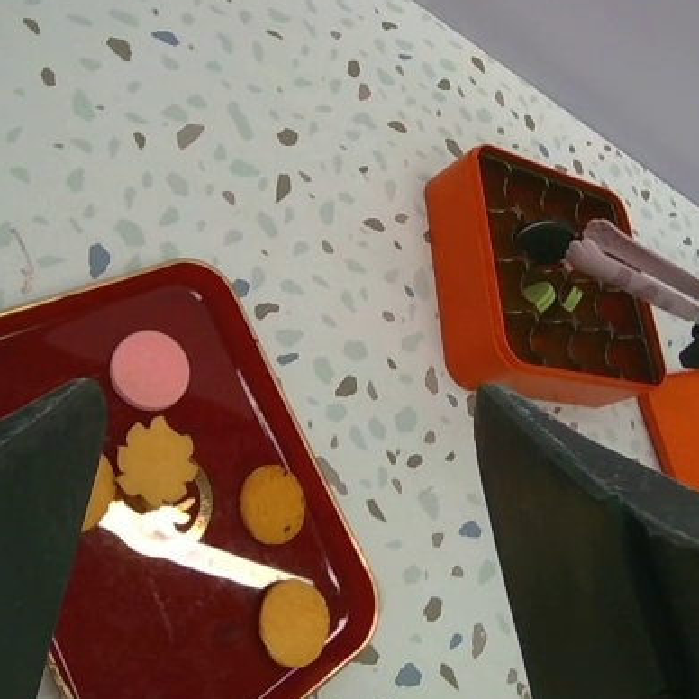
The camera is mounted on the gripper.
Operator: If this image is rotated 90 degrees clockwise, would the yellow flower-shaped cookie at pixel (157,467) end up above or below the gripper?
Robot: above
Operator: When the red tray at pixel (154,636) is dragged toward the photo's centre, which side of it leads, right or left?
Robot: right
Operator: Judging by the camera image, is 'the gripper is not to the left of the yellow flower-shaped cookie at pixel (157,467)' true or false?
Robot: true
